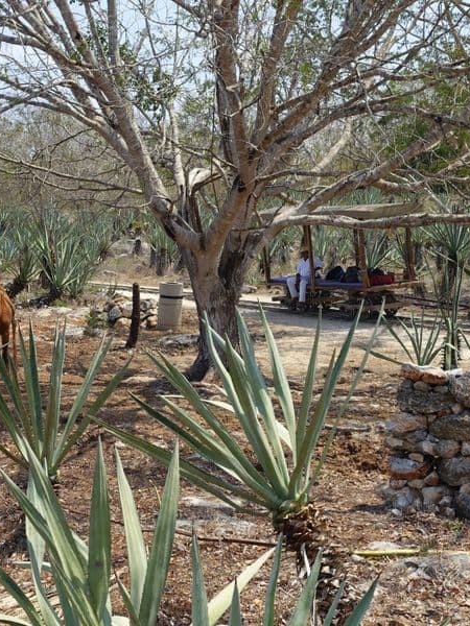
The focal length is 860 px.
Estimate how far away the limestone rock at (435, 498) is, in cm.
529.3
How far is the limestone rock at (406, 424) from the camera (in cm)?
550.8
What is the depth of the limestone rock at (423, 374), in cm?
550.8
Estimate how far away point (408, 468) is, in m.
5.402
